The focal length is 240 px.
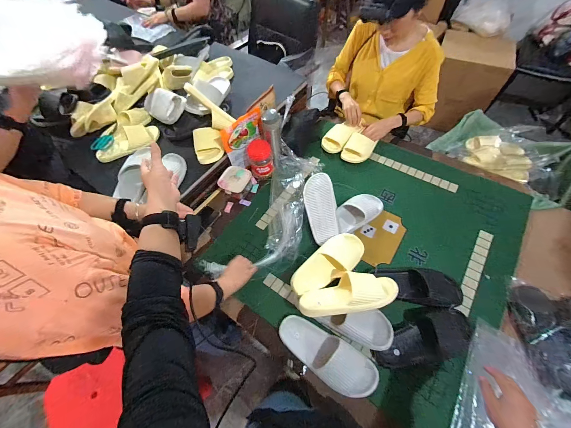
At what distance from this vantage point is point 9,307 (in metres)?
0.278

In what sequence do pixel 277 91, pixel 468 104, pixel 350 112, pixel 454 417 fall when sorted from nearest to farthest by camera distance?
pixel 454 417 → pixel 350 112 → pixel 277 91 → pixel 468 104

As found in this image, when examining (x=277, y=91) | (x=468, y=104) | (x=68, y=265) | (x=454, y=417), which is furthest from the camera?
(x=468, y=104)

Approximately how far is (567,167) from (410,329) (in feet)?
2.851

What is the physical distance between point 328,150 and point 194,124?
1.754 feet

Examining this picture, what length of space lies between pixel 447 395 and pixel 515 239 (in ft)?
1.641

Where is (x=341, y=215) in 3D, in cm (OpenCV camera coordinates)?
(18.8, 0.6, 82.8)

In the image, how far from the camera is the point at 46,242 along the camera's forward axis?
1.081 ft

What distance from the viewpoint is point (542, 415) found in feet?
1.863

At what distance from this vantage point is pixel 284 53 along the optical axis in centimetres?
135.7

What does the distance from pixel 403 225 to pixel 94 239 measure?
83.7cm

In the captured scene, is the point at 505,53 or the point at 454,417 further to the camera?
the point at 505,53

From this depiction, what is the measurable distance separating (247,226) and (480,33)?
1722 mm

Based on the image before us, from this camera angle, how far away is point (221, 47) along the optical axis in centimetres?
116.2

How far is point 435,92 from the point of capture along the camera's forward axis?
0.962 metres

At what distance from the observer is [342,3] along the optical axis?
205.0cm

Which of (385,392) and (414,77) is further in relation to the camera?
(414,77)

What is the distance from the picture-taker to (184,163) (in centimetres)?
86.6

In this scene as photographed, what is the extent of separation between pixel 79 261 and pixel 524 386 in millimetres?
977

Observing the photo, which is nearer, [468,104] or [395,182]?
[395,182]

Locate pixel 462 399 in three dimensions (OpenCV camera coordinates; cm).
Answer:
(42.2, 44.2, 58.2)

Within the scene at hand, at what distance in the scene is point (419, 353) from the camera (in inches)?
24.89

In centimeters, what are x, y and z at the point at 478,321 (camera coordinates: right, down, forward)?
(51.7, 28.8, 65.5)
